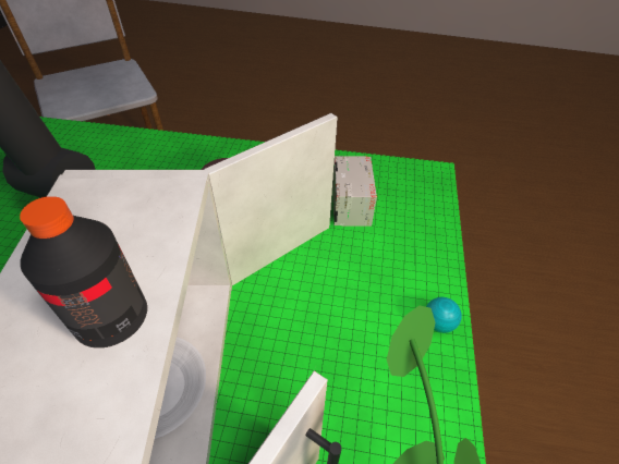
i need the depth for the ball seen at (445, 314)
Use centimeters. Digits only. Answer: 63.1
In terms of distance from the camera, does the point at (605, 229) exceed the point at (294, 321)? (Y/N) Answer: Y
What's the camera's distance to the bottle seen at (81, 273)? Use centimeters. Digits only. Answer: 30.4
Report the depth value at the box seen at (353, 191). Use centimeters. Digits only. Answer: 78.2
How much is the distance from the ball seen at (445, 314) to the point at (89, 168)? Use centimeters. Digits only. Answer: 67.2
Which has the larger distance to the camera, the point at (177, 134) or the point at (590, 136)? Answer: point at (590, 136)
